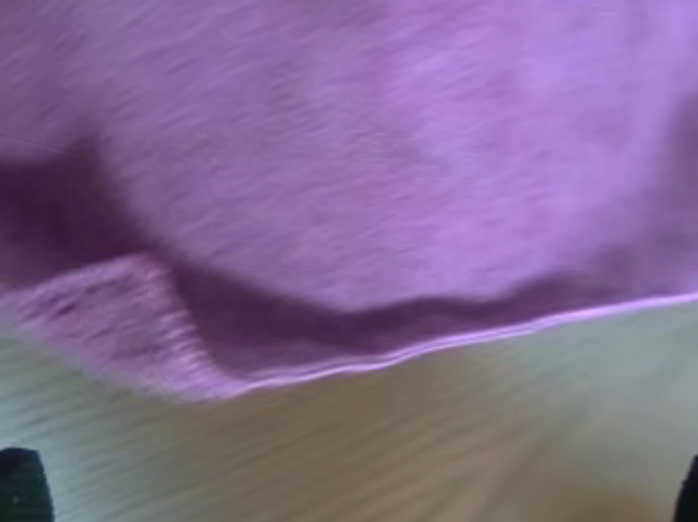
Measured sideways from the fingers, the position of the cloth at pixel [331, 102] is 6 mm left.
The along-axis distance from the fingertips to the cloth at pixel [331, 102] works out to 108 mm.
Going by the hand-eye camera, the hand must shift toward the cloth at pixel [331, 102] up.
